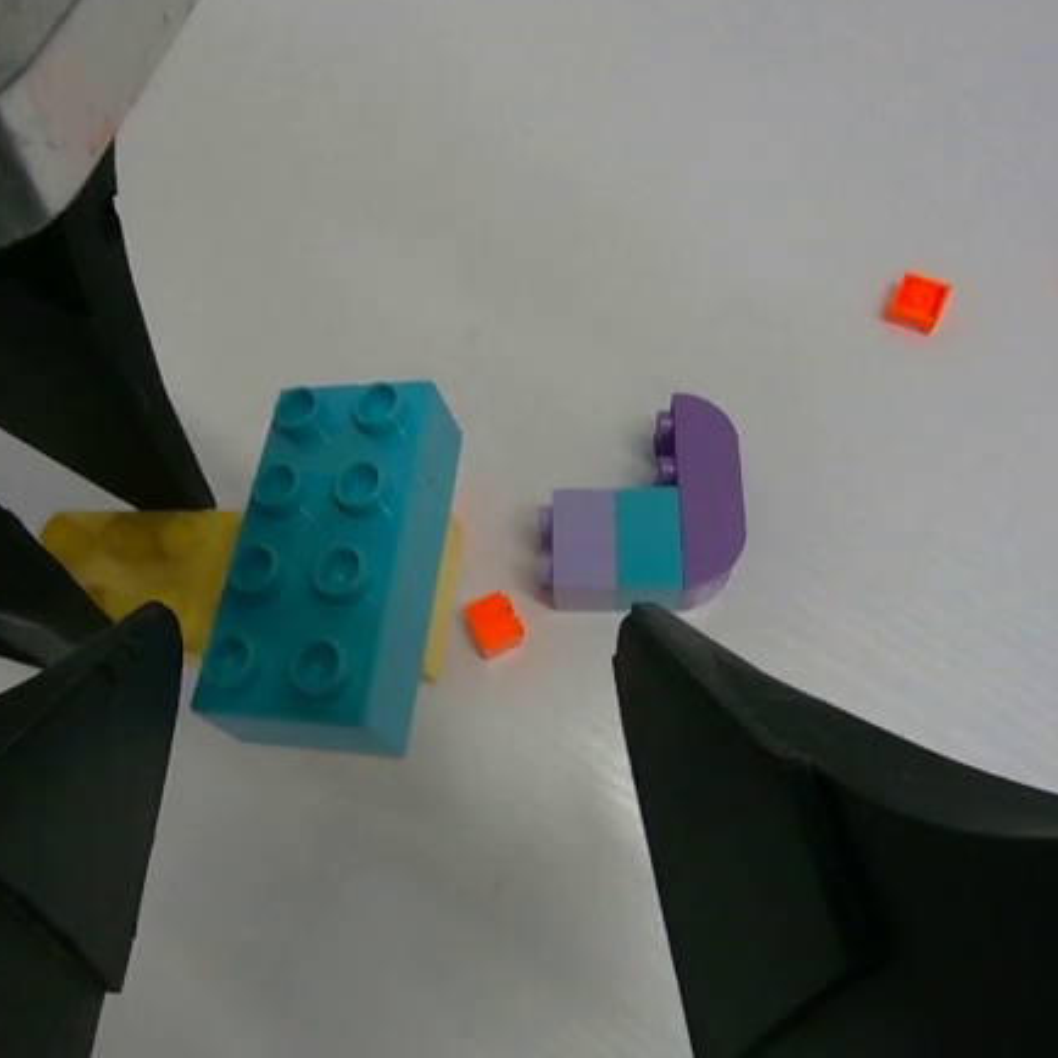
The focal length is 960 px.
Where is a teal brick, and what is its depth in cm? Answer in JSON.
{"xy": [649, 547], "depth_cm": 28.5}
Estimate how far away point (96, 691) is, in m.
0.110
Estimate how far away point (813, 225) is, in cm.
34.7
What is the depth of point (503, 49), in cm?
40.0
